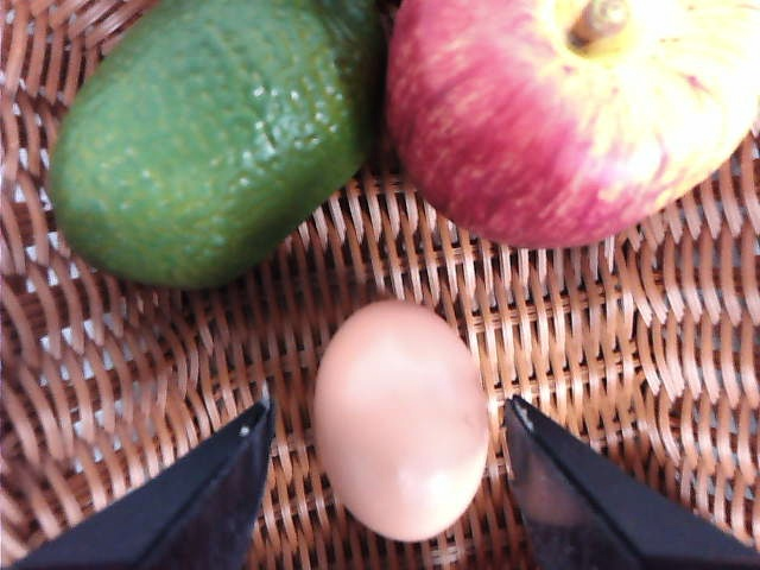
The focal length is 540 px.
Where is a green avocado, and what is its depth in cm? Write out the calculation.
Location: (230, 112)
Endpoints: (57, 144), (371, 144)
Size in the image = 371 − 57 = 314 px
Physical size ≈ 6.2 cm
Distance = focal length × physical size ÷ size in the image = 540 × 6.2 ÷ 314 = 10.7 cm
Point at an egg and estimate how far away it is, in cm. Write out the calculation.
Location: (399, 398)
Endpoints: (401, 302), (401, 539)
Size in the image = 539 − 302 = 237 px
Physical size ≈ 5.7 cm
Distance = focal length × physical size ÷ size in the image = 540 × 5.7 ÷ 237 = 13.0 cm
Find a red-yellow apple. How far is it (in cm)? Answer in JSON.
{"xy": [550, 121], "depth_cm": 8.6}
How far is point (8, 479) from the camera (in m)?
0.108
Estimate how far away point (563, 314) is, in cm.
15.9
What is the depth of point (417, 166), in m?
0.107
